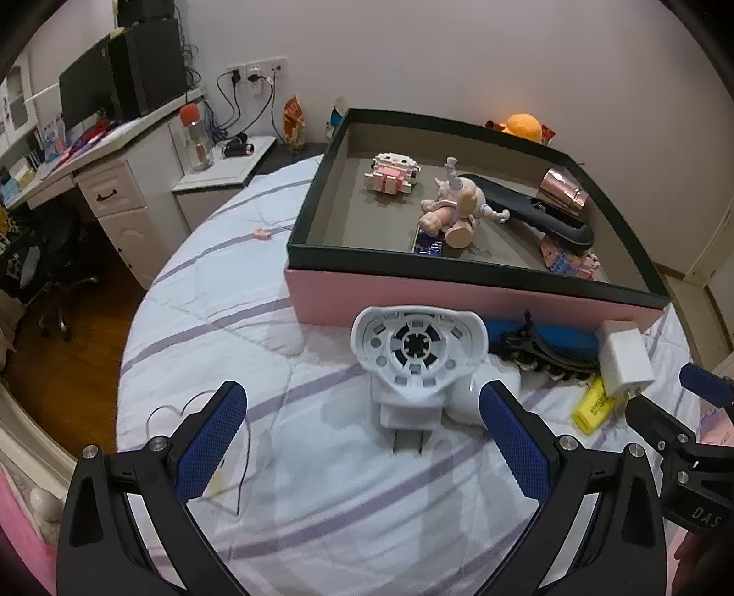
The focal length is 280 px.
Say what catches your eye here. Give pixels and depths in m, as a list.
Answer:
- white plug adapter [414, 362]: 0.119 m

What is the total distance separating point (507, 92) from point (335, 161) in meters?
1.071

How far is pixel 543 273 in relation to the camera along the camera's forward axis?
0.388ft

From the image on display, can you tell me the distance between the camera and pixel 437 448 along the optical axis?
0.403ft

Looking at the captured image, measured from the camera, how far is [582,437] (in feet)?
0.393

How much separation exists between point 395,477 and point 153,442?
0.104 m

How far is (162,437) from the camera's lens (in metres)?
0.064

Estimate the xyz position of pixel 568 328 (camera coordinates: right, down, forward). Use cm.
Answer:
(13.3, 1.7, 14.5)

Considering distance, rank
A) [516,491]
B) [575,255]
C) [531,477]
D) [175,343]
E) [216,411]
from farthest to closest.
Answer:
[575,255] > [175,343] > [516,491] > [216,411] > [531,477]

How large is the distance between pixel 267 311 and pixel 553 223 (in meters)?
0.216

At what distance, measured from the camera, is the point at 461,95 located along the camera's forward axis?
81.7cm

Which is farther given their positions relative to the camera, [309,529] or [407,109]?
[407,109]

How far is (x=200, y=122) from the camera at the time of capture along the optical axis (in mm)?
702

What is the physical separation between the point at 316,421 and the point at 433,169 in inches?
10.66

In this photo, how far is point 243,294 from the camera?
172 mm

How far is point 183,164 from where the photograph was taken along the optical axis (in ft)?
2.627

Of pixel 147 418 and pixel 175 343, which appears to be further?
pixel 175 343

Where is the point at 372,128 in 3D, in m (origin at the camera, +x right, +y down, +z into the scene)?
(0.013, -0.190, 0.268)
